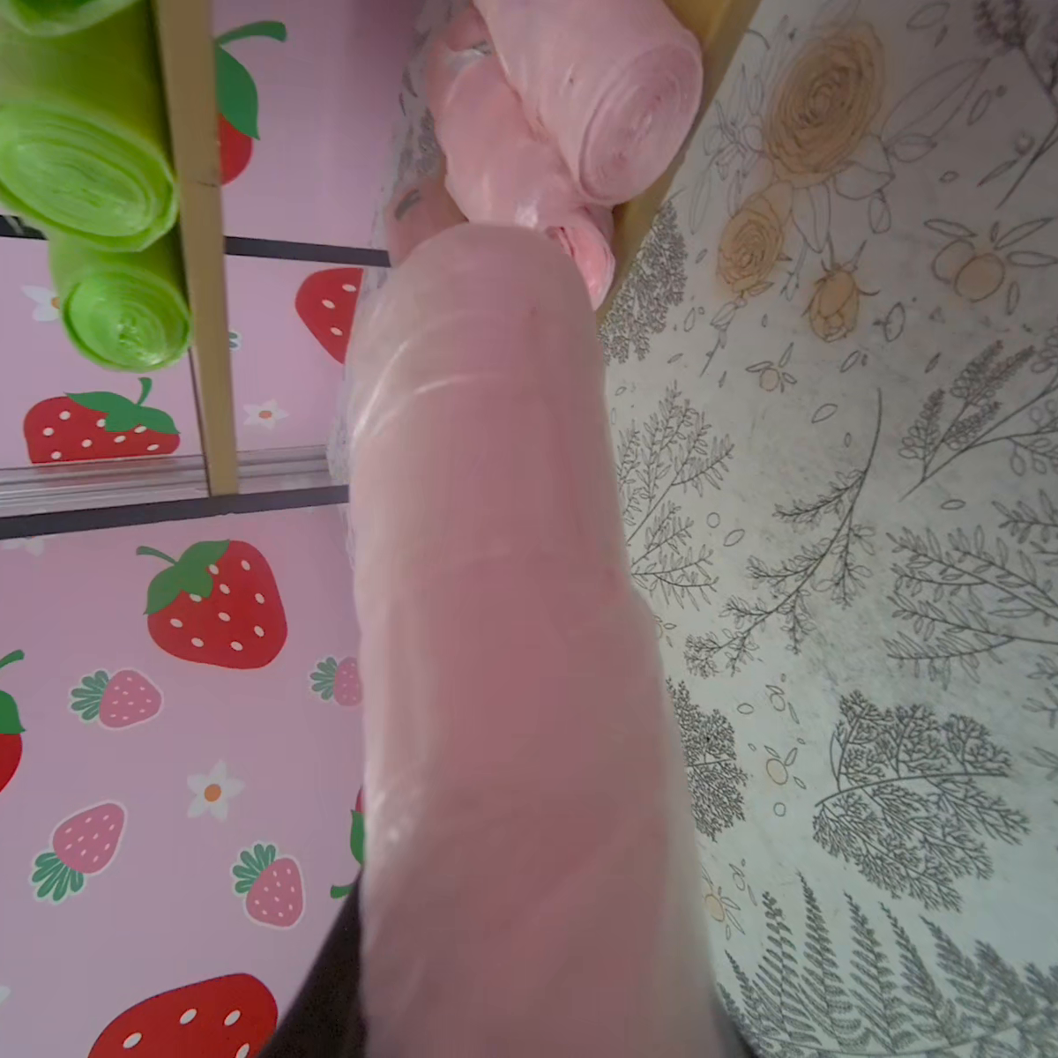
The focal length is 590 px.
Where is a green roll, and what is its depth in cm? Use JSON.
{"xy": [126, 317], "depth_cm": 22.0}
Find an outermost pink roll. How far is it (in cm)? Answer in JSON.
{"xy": [602, 60], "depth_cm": 19.4}
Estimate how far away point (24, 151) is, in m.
0.17
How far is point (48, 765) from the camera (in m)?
0.67
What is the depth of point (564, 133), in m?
0.21
